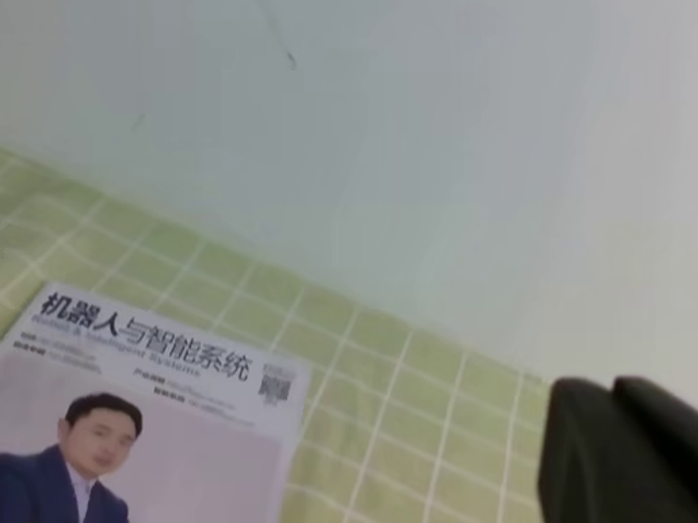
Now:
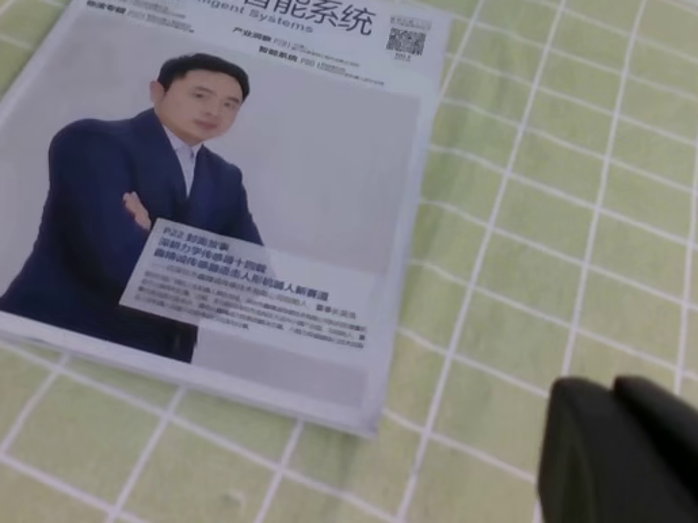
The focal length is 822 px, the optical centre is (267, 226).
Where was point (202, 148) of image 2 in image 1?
[97, 483]
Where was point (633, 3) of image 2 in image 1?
[456, 361]
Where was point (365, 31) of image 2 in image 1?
[242, 377]
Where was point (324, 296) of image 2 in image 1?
out of view
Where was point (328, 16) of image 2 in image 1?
[213, 362]
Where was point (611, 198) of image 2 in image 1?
out of view
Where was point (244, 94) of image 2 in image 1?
[137, 432]
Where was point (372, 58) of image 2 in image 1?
[246, 402]
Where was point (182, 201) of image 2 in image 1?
out of view
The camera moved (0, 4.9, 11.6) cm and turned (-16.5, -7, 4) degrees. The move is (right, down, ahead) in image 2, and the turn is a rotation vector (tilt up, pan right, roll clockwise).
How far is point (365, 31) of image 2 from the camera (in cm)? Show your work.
Same point in image 1: (242, 377)
Lens distortion: small
Corrected for the turn = (242, 377) rotated by (16.5, 7, -4) degrees = (345, 136)
Shift in y = 136 - 31 = 105 px
Pixels from centre = 136 - 226 = -90 px
Depth = (focal length * move down - pixels from centre * move ahead) / shift = (822 * 4.9 - (-90) * 11.6) / 105 = (4027.8 - (-1044)) / 105 = 5071.8 / 105 = 48.3 cm
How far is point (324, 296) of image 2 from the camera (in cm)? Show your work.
Same point in image 1: out of view, so can't triangulate
Depth by eye ~ 37.5 cm
